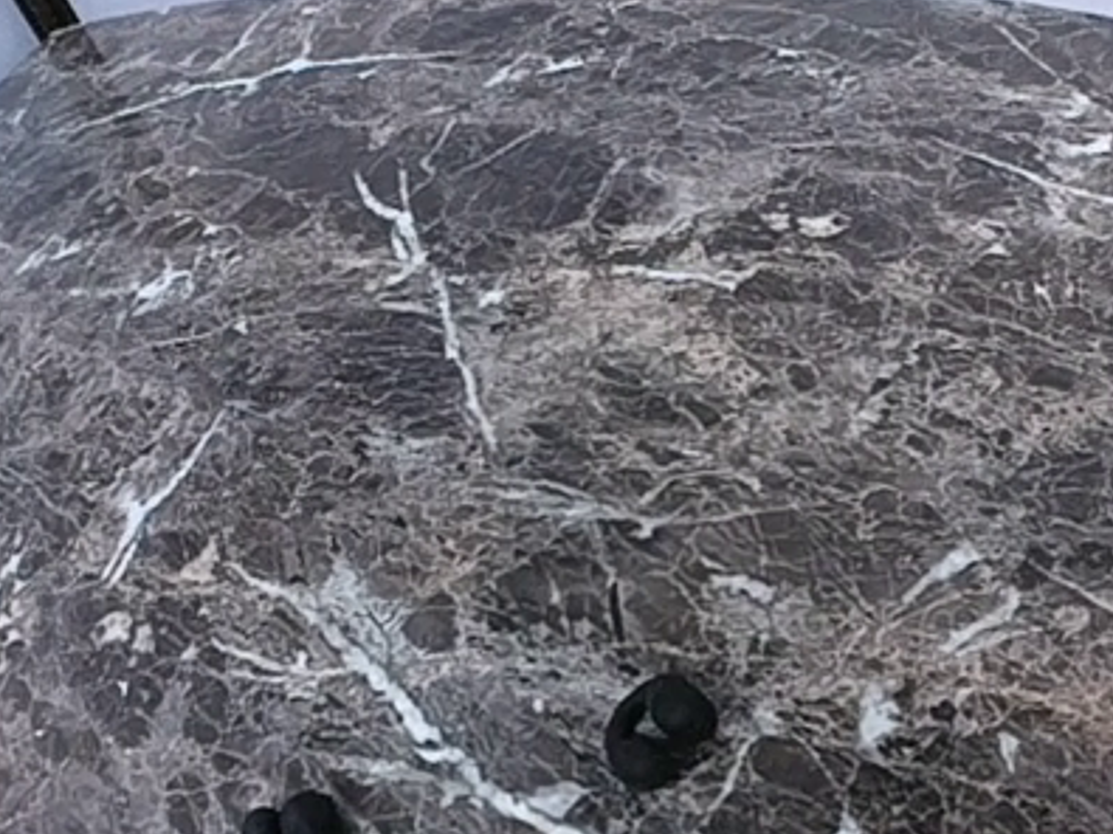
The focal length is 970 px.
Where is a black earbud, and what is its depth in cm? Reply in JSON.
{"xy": [660, 728], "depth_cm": 20.8}
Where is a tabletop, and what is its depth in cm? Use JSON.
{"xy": [934, 254], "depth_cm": 28.5}
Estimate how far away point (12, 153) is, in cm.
47.0
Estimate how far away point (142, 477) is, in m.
0.292
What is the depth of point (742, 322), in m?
0.282
